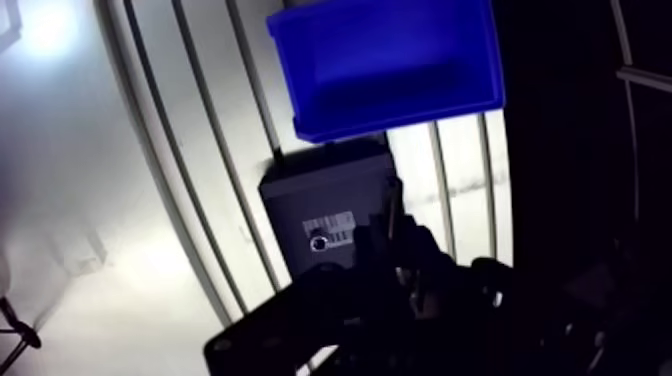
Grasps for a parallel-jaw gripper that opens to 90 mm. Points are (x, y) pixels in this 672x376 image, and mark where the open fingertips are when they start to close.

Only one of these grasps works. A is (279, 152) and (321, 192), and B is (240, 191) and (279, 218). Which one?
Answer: A

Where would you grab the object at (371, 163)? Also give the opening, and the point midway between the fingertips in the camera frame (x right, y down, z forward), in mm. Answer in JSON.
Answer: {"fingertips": [[263, 160], [310, 194]], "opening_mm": 56, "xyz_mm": [-32, -14, 362]}

